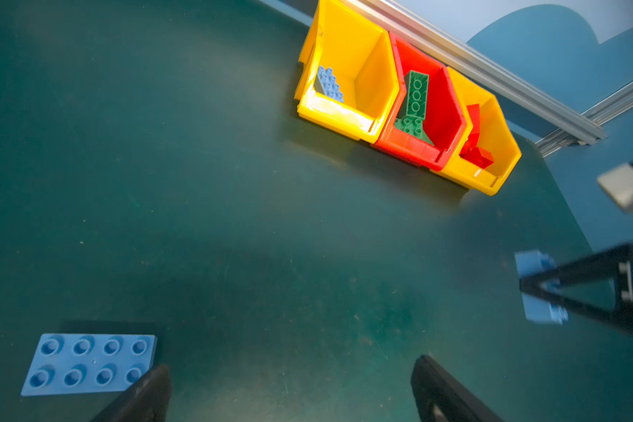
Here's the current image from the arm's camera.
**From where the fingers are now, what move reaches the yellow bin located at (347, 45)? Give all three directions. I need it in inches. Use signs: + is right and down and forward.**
(4.1, -6.6, 15.9)

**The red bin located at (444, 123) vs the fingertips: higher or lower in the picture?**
higher

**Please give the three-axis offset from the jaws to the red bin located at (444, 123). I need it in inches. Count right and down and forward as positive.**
(10.0, -2.5, 13.4)

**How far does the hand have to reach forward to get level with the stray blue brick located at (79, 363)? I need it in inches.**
1.6

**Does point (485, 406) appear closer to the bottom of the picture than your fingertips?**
yes

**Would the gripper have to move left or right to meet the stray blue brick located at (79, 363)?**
left

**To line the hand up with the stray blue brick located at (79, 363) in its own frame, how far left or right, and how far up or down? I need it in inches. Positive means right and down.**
(-5.1, 1.9)

